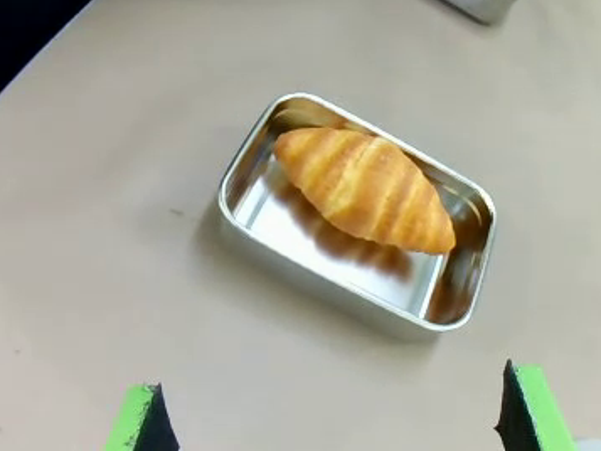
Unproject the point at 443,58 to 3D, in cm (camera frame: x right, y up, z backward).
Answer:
(14.2, 16.7, -58.1)

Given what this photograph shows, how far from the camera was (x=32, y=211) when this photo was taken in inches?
15.52

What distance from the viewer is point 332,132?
1.426 ft

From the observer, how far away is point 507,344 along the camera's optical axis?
0.452 m

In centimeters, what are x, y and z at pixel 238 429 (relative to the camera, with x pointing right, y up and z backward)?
(-4.0, -12.8, -36.8)

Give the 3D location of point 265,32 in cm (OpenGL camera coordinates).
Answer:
(-3.2, 17.3, -53.0)

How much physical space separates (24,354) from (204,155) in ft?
0.643

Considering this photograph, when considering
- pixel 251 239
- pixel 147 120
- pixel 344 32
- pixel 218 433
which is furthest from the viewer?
pixel 344 32

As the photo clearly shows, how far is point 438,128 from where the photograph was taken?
0.534 meters

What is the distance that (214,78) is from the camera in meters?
0.490

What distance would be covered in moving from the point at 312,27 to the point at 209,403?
0.352 meters

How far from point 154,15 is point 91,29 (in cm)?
5.7

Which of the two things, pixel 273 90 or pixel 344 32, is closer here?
pixel 273 90

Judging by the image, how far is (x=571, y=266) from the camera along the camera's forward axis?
507mm

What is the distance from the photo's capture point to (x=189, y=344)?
0.385 meters

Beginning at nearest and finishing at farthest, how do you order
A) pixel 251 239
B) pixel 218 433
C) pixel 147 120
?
pixel 218 433 → pixel 251 239 → pixel 147 120

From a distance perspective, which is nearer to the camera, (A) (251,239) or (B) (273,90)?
(A) (251,239)

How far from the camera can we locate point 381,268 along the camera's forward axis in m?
0.450

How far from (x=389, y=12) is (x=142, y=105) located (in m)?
0.281

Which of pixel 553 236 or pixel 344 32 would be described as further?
pixel 344 32

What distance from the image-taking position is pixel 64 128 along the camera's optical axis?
43.0 cm

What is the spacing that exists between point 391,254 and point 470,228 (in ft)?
0.209

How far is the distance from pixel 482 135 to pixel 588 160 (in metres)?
0.132
